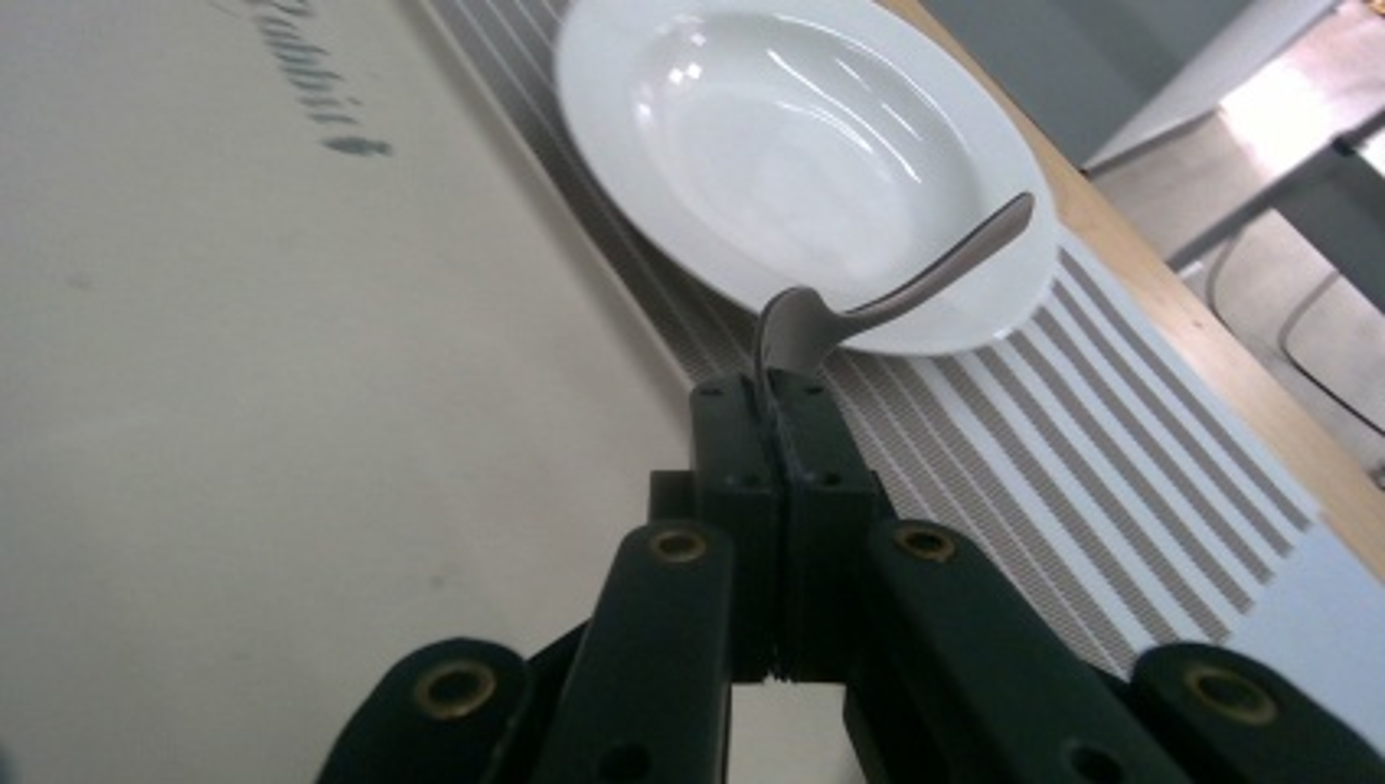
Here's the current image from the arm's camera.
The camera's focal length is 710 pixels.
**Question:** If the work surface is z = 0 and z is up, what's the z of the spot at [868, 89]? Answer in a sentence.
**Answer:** The spot at [868, 89] is 1.9 centimeters above the work surface.

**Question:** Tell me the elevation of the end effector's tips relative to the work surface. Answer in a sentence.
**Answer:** The tool tip's height over the work surface is 9.8 centimeters.

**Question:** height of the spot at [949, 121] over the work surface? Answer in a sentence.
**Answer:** The spot at [949, 121] is 2.7 centimeters above the work surface.

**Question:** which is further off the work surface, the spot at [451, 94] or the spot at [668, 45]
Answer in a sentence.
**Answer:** Of the spot at [451, 94] and the spot at [668, 45], the spot at [668, 45] is higher.

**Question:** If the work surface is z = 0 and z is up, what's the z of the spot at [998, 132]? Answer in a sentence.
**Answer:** The spot at [998, 132] is 3.0 centimeters above the work surface.

